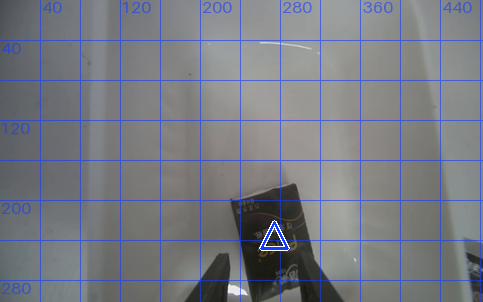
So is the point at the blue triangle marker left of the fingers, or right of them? right
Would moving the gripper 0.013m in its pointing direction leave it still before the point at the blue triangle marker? yes
